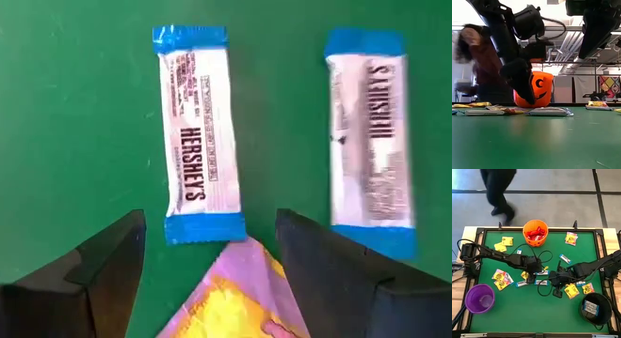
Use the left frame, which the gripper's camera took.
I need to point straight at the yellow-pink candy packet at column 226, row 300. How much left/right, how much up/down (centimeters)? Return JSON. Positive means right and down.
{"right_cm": 0.7, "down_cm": 3.7}

